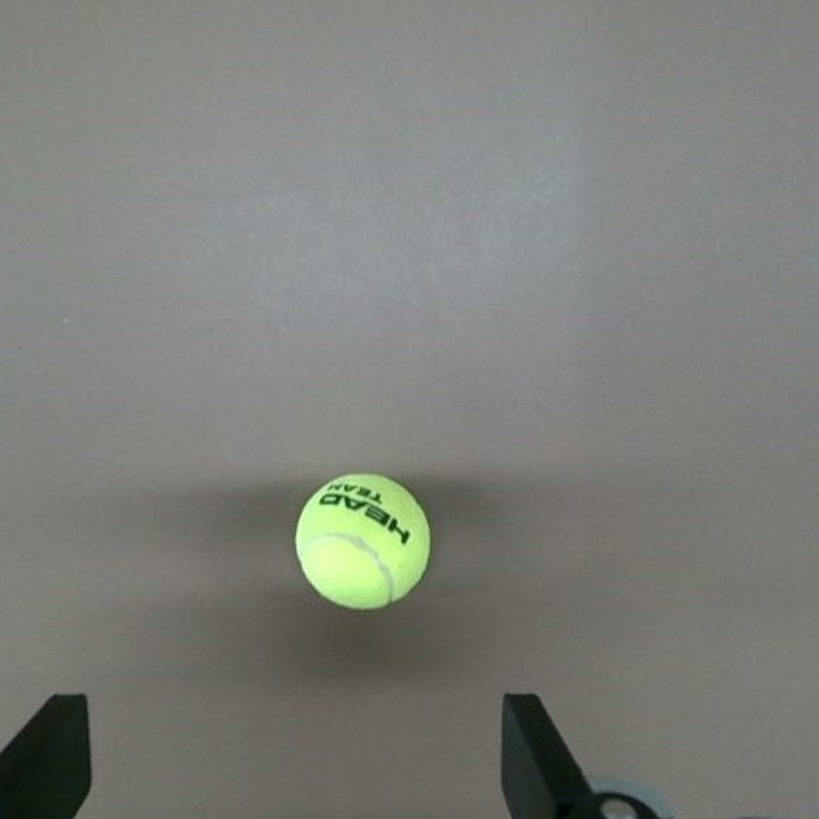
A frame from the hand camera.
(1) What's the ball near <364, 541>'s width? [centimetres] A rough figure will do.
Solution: approx. 7 cm
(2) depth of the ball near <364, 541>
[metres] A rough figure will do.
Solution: approx. 0.32 m
